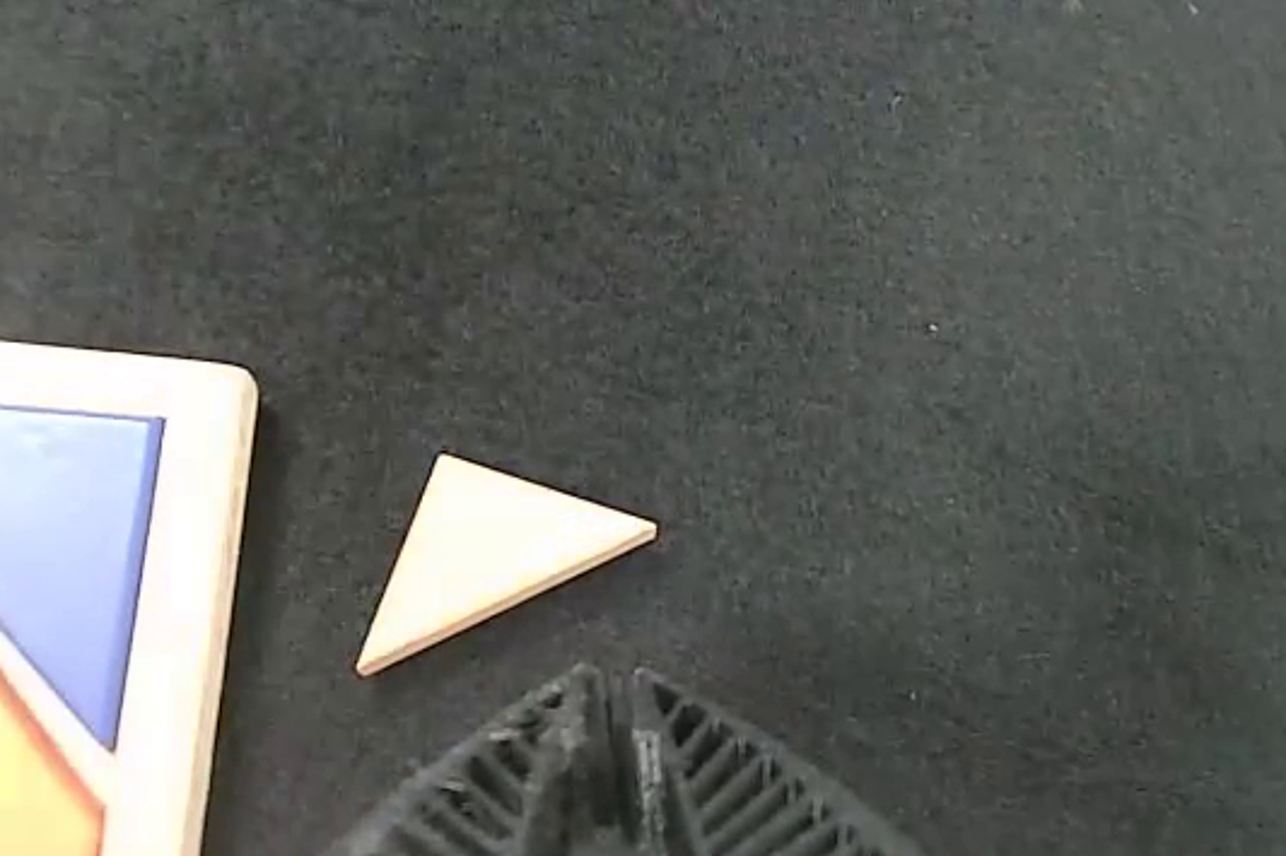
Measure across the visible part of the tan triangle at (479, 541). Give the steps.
Actual span ~ 2.6 cm
Opposite edges: (439, 457), (511, 607)
Span in pixels = sqrt((511 - 439)**2 + (607 - 457)**2) = 166 px
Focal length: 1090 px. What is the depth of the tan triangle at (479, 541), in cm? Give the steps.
Distance = focal length * actual span / span in pixels = 1090 * 2.6 / 166 = 17.1 cm
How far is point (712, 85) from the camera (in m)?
0.202
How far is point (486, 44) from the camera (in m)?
0.195
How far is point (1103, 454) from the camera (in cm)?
19.7
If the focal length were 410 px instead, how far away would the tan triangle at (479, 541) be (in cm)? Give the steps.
Distance = focal length * actual span / span in pixels = 410 * 2.6 / 166 = 6.4 cm
